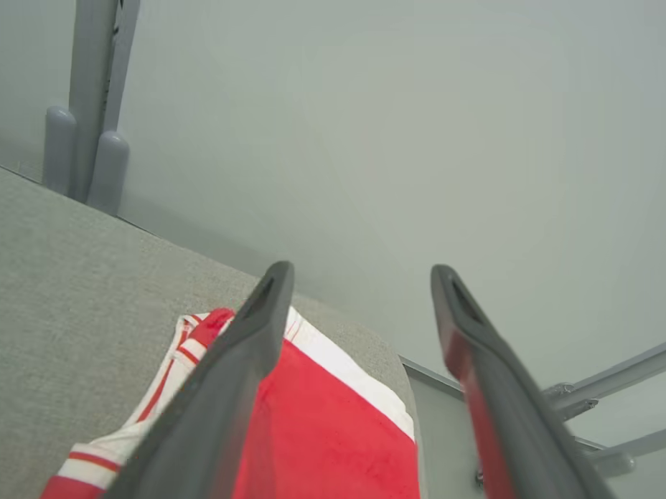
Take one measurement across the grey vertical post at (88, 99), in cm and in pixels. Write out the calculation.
Physical size: about 4.5 cm
Endpoints: (69, 98), (104, 101)
Apparent size = sqrt((104 - 69)^2 + (101 - 98)^2) = 35 px
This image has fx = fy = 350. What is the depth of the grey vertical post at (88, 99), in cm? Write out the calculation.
Depth = focal length * physical size / apparent size = 350 * 4.5 / 35 = 45.0 cm
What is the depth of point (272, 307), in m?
0.089
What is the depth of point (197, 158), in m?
0.499
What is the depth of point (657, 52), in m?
0.384
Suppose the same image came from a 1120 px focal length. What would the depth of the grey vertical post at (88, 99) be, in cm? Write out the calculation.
Depth = focal length * physical size / apparent size = 1120 * 4.5 / 35 = 144.0 cm
